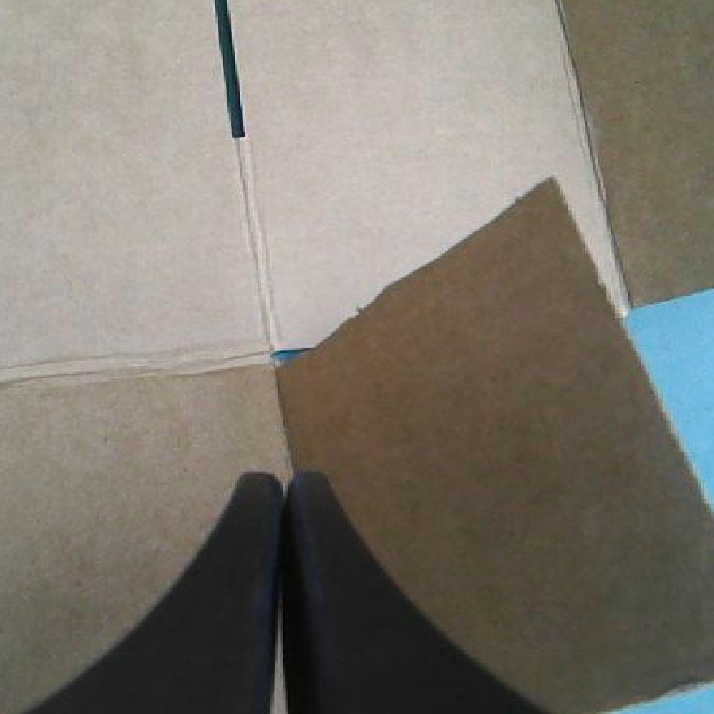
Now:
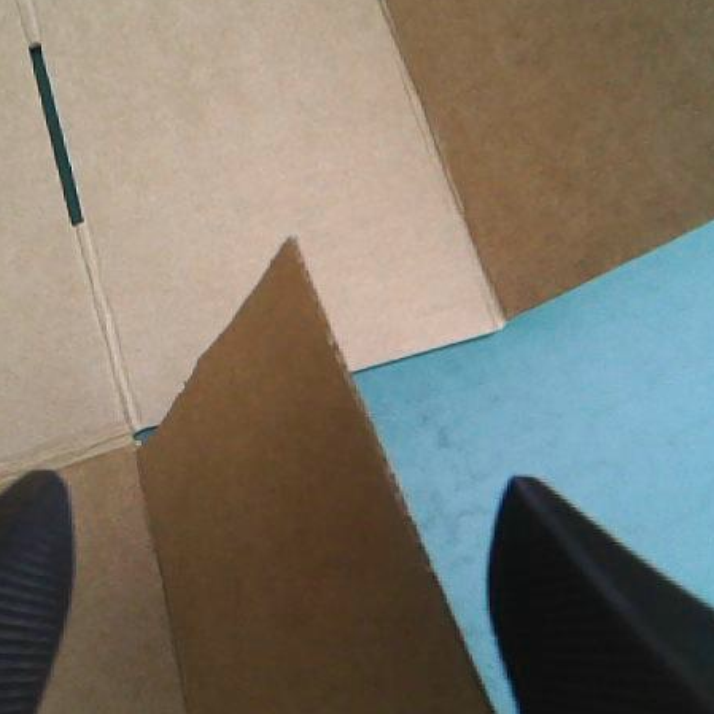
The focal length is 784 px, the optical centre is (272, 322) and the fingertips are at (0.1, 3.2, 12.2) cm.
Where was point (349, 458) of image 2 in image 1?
[606, 394]
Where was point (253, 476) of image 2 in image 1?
[455, 403]
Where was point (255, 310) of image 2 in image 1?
[485, 245]
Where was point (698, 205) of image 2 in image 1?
out of view
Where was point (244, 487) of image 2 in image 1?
[438, 413]
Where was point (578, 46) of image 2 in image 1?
out of view
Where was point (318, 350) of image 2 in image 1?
[581, 289]
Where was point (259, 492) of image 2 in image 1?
[462, 419]
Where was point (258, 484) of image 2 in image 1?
[461, 411]
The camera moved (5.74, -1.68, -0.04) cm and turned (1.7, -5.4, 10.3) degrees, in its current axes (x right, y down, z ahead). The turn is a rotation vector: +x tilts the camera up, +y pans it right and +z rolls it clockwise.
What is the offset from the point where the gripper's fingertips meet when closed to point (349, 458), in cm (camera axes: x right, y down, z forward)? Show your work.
Same point in image 1: (606, 394)
Lens distortion: small
With the camera's turn undone = (606, 394) rotated by (-1.7, 5.4, -10.3) degrees = (708, 351)
Parallax in x = 708 - 349 = 359 px
Pixels from centre = 708 - 272 = 436 px
Depth = (focal length * move right - pixels from centre * move ahead) / parallax = (784 * 5.74 - 436 * (-0.04)) / 359 = (4500.16 - (-17.44)) / 359 = 4517.6 / 359 = 12.6 cm
Right of the camera = (x - centre x) * depth / focal length = (349 - 272) * 12.6 / 784 = 1.2 cm
Down from the camera = (y - centre y) * depth / focal length = (458 - 322) * 12.6 / 784 = 2.2 cm
Offset = (right, down, depth) - fingertips = (1.2, 2.2, 12.6) - (0.1, 3.2, 12.2) = (1.1, -1.0, 0.4) cm
Between the fingers? maybe
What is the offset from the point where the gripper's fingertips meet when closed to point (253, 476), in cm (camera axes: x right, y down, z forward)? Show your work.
Same point in image 1: (455, 403)
Lens distortion: small
With the camera's turn undone = (455, 403) rotated by (-1.7, 5.4, -10.3) degrees = (549, 387)
Parallax in x = 549 - 253 = 296 px
Pixels from centre = 549 - 272 = 277 px
Depth = (focal length * move right - pixels from centre * move ahead) / parallax = (784 * 5.74 - 277 * (-0.04)) / 296 = (4500.16 - (-11.08)) / 296 = 4511.24 / 296 = 15.2 cm
Right of the camera = (x - centre x) * depth / focal length = (253 - 272) * 15.2 / 784 = -0.4 cm
Down from the camera = (y - centre y) * depth / focal length = (476 - 322) * 15.2 / 784 = 3.0 cm
Offset = (right, down, depth) - fingertips = (-0.4, 3.0, 15.2) - (0.1, 3.2, 12.2) = (-0.5, -0.2, 3.0) cm
Between the fingers? no
